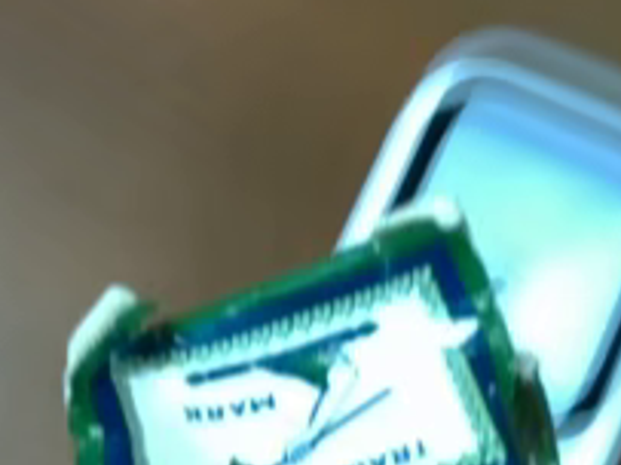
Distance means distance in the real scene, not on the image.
The distance separating the spot at pixel (607, 334) and the spot at pixel (347, 304) is roughly 205 mm.
The estimated depth of the spot at pixel (169, 408) from the camera is 64 mm.
The spot at pixel (423, 350) sits 63 mm from the camera.
The spot at pixel (423, 350) and the spot at pixel (68, 325) sit about 276 mm from each other.
The photo places the spot at pixel (607, 334) at a depth of 254 mm.
